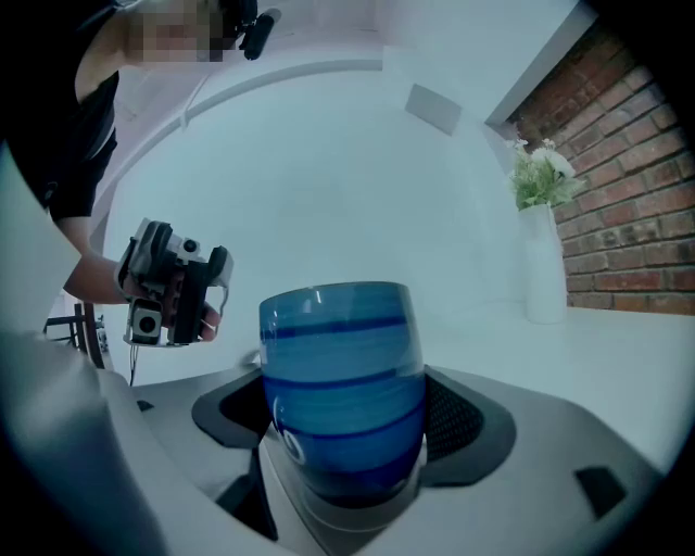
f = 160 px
> Find the depth of the surface at 485,283.
447 mm
> From the viewpoint of this shot, is the surface at 256,204 under 1000 mm away? Answer yes or no.
Yes
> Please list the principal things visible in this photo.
A blue cup, gripper jaws, a person holding a device, a white vase of flowers, a brick wall and a white surface are visible.
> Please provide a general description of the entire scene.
A wide-angle camera shows a blue cup between two grey and black gripper jaws, above a white surface. On the left, a person in dark clothing holds a device fitted with small cameras. On the right, a white vase of flowers stands beside a red brick wall.
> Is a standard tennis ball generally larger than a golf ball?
Yes, a standard tennis ball is larger than a golf ball.
> From the viewpoint of this shot, is the surface at 339,244 under 200 mm away? Answer yes or no.
No
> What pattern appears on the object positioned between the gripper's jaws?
Darker blue curved stripes
> please estimate depth for the blue striped cup at pixel 339,369
64 mm
